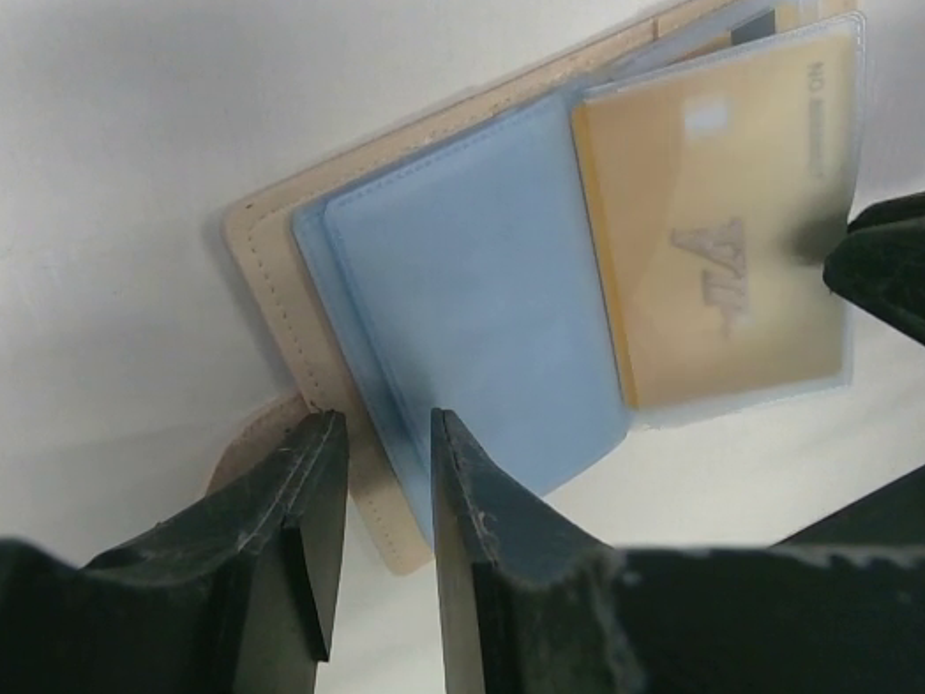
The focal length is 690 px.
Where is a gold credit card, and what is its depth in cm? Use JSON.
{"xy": [717, 161], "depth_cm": 14.9}
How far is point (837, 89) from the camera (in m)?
0.143
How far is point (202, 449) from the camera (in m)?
0.141
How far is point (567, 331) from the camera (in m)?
0.163
